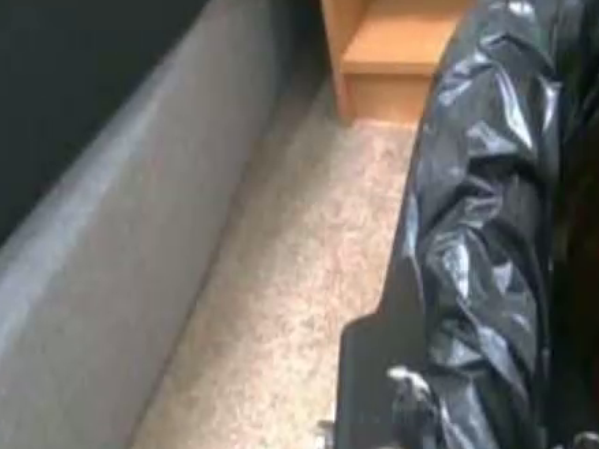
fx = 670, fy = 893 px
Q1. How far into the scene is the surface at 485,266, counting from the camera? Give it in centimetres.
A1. 11 cm

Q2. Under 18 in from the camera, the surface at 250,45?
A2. No

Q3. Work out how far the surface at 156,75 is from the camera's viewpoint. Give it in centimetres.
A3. 55 cm

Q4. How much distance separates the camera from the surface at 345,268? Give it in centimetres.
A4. 60 cm

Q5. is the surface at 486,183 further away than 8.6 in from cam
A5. No

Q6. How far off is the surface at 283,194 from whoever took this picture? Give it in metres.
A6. 0.69 m

